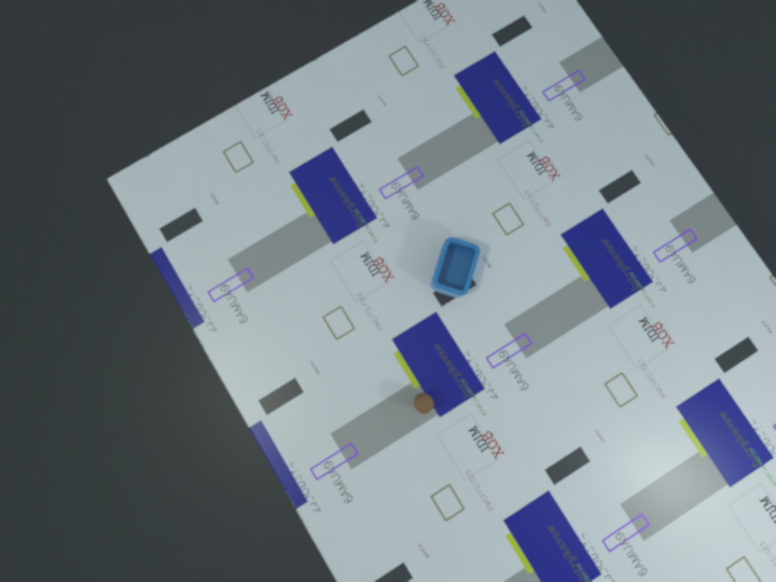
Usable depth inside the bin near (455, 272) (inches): 1.1
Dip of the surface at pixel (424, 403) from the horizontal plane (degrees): 1
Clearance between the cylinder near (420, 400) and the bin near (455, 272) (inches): 5.6
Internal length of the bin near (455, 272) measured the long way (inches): 2.4
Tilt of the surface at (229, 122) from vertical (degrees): 90
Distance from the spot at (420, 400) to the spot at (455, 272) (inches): 7.3
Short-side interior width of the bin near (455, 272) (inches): 1.5
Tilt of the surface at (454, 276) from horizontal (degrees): 0
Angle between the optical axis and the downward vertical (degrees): 7
